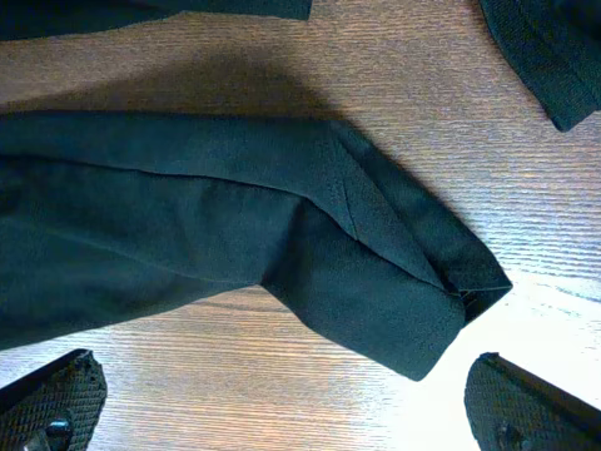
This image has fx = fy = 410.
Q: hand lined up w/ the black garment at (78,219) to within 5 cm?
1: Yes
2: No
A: 2
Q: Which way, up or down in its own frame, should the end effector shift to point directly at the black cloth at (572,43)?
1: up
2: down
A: 1
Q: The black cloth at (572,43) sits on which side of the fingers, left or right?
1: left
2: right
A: 2
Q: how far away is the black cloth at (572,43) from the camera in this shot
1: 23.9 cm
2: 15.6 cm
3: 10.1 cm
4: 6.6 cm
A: 2
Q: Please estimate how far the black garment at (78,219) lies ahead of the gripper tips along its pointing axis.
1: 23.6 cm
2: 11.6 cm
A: 2
